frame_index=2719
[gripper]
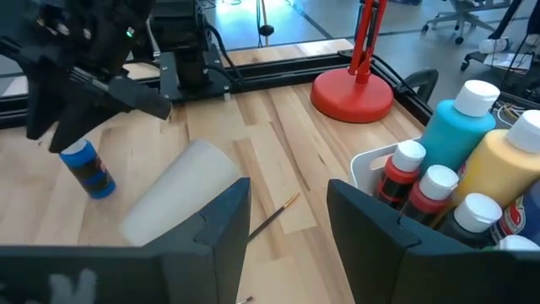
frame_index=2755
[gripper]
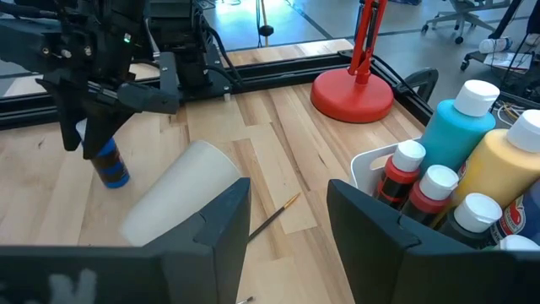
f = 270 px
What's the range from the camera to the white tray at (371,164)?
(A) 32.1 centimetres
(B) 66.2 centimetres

A

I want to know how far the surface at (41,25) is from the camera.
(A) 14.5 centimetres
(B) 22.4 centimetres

B

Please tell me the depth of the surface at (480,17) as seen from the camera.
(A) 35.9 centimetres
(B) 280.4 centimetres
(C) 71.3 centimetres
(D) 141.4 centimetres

B

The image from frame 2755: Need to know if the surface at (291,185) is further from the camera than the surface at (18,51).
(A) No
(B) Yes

B

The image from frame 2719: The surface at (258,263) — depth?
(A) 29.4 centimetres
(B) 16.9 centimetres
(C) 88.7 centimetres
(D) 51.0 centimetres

A

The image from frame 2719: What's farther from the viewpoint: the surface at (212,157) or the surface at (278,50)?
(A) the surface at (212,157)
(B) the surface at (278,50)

B

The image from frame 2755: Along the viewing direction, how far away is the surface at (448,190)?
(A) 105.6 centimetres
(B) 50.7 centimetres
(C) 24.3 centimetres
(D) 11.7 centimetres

C

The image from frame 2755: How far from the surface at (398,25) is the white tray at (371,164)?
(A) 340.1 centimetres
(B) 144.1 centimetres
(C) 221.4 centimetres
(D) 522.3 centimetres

A

